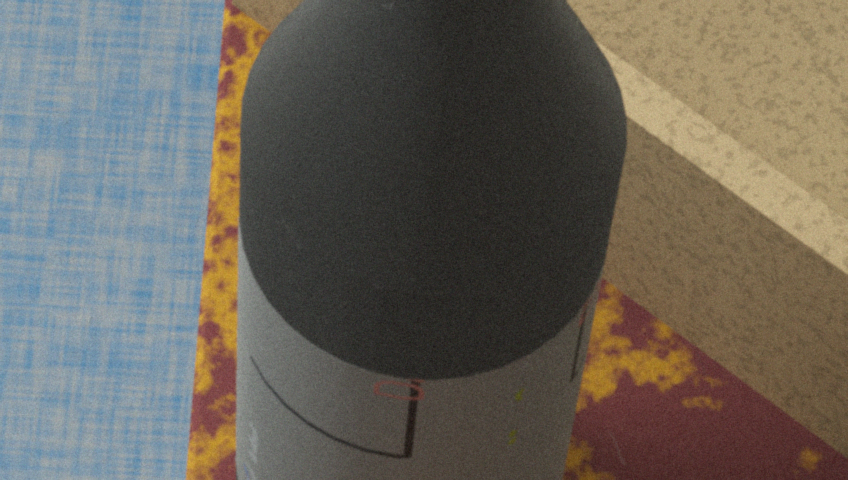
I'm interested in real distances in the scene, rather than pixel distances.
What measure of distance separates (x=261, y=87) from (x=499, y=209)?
0.06m

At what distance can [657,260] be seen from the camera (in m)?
0.85

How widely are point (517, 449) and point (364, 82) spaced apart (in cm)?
12.4

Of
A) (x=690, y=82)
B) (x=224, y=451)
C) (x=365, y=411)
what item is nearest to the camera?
(x=365, y=411)

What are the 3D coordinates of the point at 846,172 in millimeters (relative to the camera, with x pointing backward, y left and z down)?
(-895, -109, -17)

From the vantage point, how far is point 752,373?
86.0cm

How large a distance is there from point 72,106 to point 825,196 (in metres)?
1.02

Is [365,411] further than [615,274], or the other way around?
[615,274]

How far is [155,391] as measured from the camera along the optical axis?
1.79 meters

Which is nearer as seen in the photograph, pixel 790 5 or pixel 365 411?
pixel 365 411

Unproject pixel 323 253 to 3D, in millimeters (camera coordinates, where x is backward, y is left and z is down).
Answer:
(-663, 19, 3)

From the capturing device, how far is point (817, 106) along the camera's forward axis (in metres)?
0.91

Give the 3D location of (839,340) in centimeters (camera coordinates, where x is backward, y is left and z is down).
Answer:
(-82.0, -9.8, 2.4)

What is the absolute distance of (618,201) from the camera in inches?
33.31

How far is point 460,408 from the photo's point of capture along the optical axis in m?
0.70

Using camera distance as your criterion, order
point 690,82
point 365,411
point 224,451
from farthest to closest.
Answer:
point 690,82 > point 224,451 > point 365,411

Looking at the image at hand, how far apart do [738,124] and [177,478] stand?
0.90m

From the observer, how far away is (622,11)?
916 millimetres

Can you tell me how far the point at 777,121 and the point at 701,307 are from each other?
7.1cm

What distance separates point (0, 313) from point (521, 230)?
1172 mm

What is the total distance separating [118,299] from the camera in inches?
71.34

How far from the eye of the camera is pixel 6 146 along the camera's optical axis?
6.087ft
